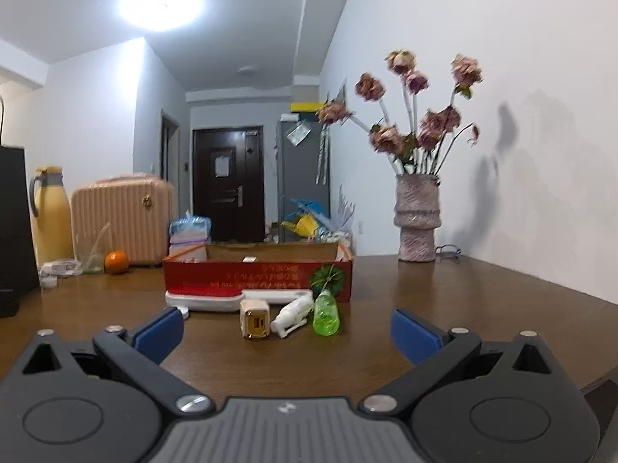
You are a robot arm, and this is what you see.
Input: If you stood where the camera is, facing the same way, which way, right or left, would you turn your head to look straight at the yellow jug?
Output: left
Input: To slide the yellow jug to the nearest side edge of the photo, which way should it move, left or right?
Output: left
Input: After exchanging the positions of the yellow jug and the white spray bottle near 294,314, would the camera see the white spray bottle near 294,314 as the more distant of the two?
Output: yes
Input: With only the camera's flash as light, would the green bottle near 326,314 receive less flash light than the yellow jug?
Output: no
